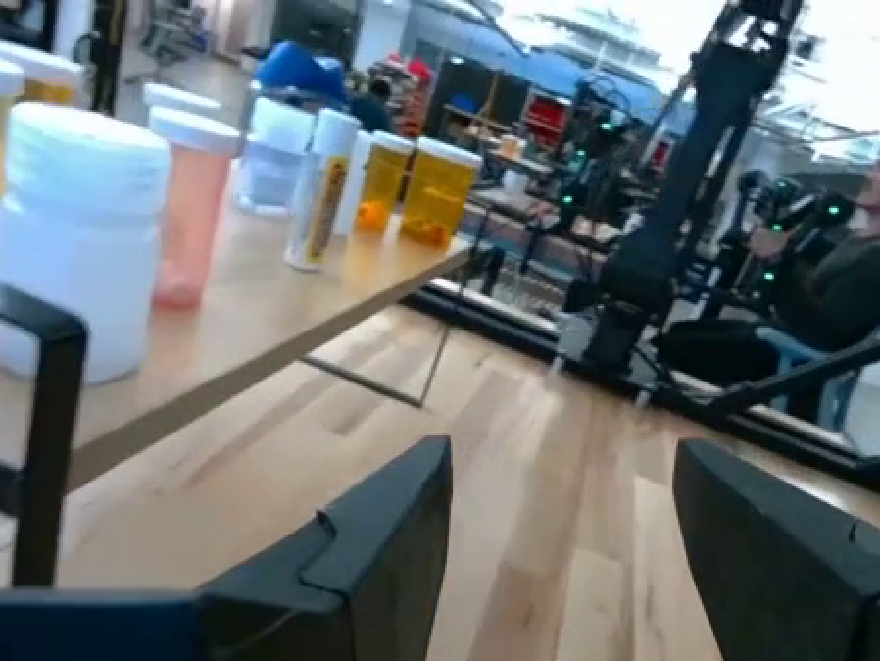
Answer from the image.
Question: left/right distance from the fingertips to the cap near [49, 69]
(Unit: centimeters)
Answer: 16.4 cm to the left

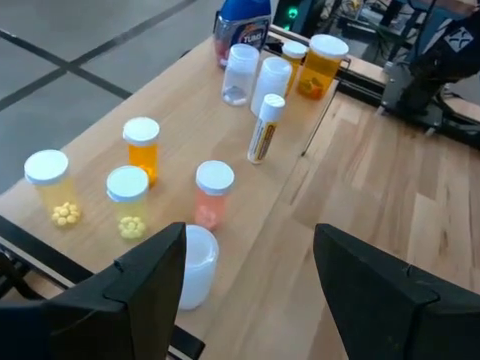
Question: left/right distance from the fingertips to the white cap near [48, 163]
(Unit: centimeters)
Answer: 12.7 cm to the left

